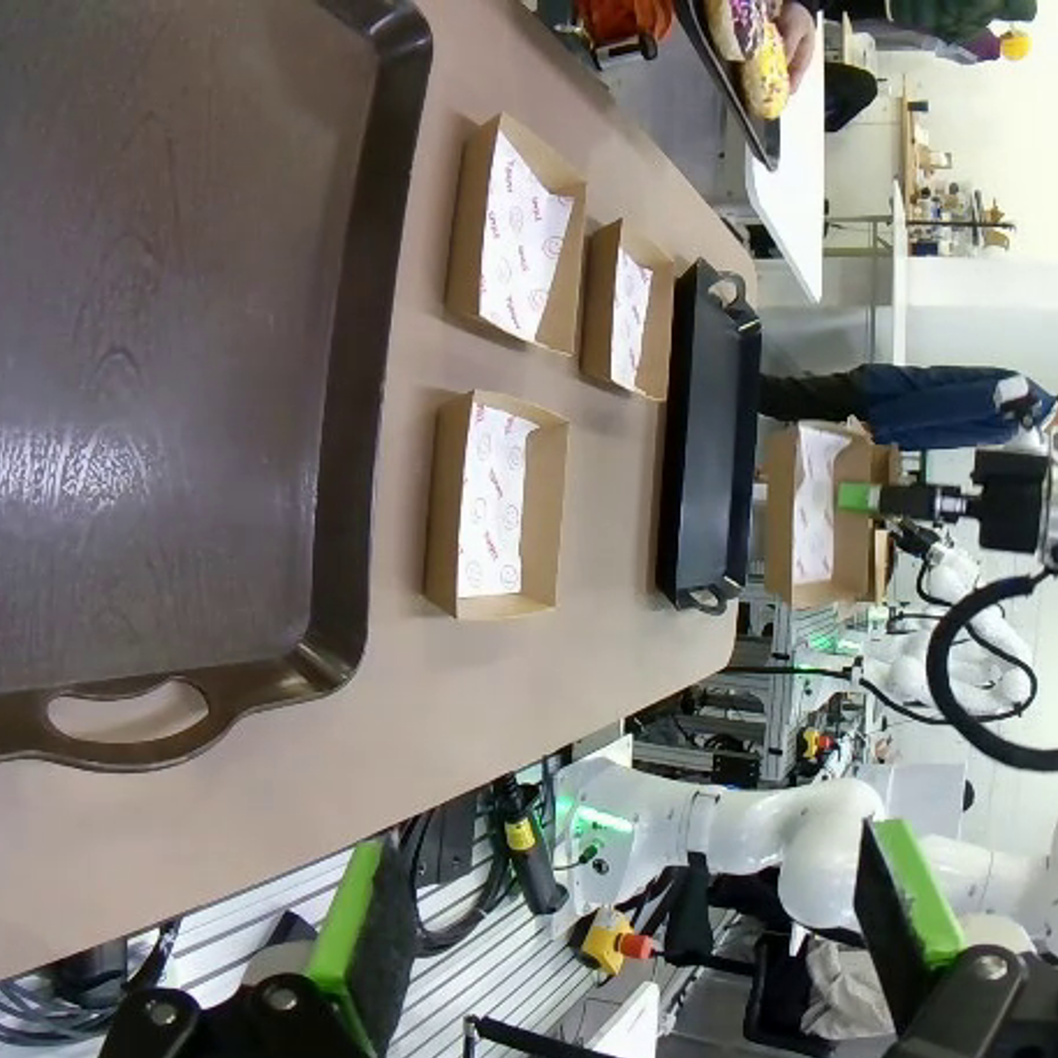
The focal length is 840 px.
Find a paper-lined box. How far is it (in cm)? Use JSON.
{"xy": [498, 473], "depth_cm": 59.4}
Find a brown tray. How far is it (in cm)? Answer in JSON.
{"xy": [170, 179], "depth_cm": 29.7}
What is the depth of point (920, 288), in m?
4.016
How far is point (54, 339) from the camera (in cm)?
25.9
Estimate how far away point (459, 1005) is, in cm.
83.4
